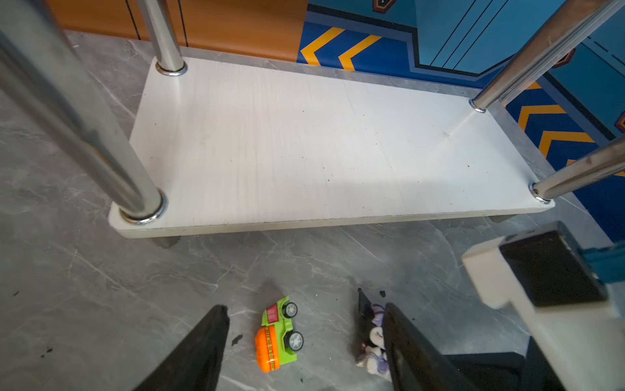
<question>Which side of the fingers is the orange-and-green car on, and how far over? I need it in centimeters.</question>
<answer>2.0 centimetres to the left</answer>
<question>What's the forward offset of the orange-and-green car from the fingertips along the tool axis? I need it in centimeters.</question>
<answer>4.9 centimetres</answer>
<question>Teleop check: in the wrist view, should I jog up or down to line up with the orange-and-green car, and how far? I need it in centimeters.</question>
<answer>9.7 centimetres down</answer>
